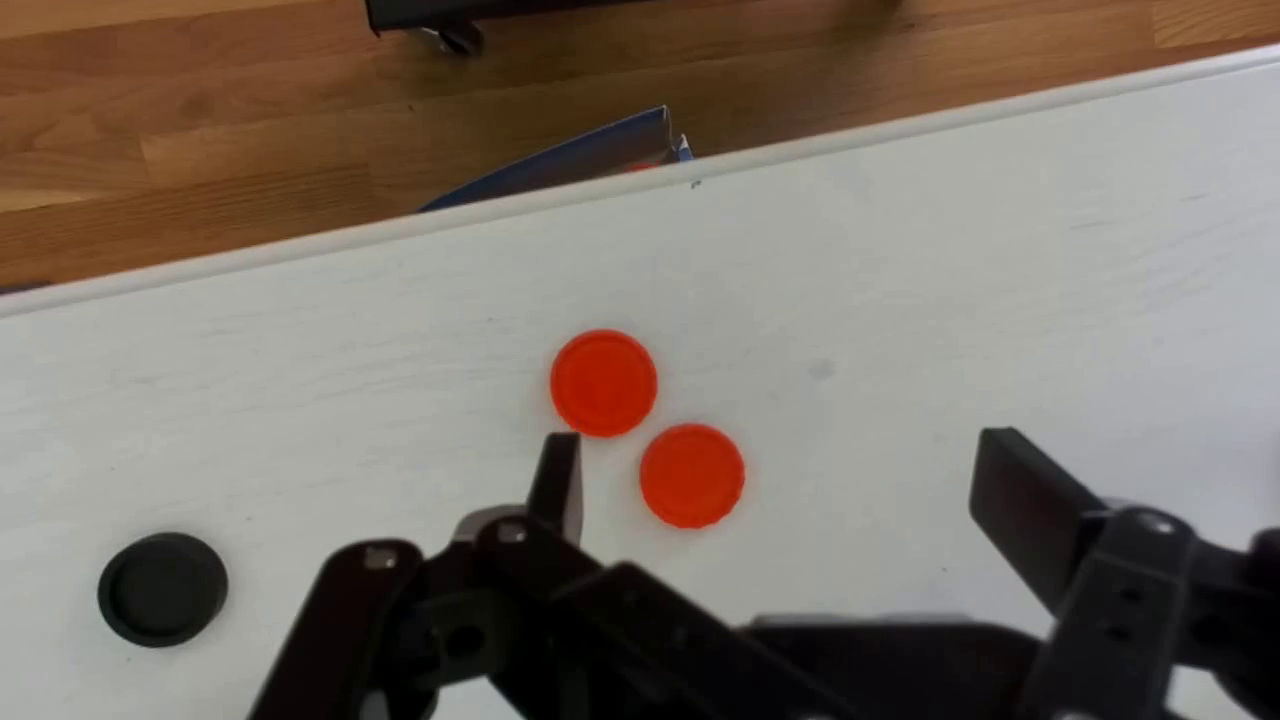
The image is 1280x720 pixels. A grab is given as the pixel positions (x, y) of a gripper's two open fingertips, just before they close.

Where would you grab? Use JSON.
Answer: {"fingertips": [[107, 511], [234, 657]]}

